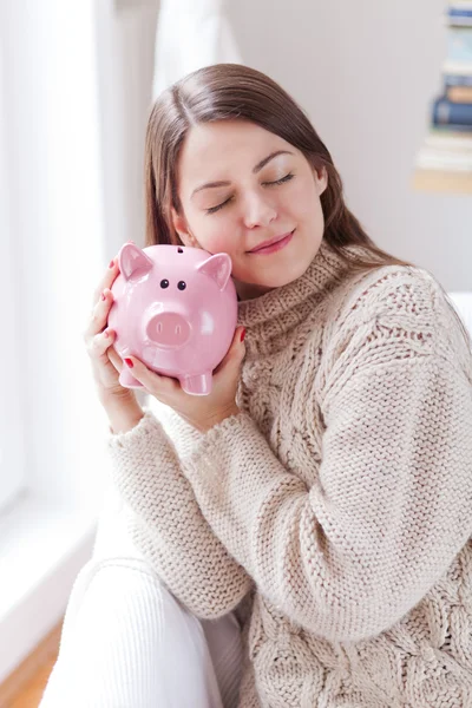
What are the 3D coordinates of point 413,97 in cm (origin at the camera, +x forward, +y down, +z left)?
(200, -56, -39)

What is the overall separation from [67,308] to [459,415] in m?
1.01

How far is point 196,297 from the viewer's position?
983 mm

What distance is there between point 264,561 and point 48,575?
888mm

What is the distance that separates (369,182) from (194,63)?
59cm

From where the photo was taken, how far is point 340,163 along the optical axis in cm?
210

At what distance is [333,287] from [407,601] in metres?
0.39

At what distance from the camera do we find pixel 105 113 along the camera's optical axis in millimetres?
1663

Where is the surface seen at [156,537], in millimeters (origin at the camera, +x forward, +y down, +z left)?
(1171, 235, 102)

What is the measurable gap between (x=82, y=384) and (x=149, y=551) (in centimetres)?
72

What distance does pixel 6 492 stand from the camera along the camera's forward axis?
193 cm

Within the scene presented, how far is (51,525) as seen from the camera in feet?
6.35

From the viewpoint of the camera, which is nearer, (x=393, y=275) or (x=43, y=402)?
(x=393, y=275)

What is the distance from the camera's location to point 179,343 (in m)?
0.98

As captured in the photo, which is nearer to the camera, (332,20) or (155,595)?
(155,595)

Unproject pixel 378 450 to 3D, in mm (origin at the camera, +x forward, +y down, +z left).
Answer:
(968, 102, -150)

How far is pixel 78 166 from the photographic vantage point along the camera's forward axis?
169 centimetres

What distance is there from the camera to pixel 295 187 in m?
1.07

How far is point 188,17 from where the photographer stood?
5.41ft

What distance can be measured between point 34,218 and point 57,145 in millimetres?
152

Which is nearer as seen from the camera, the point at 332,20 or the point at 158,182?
the point at 158,182
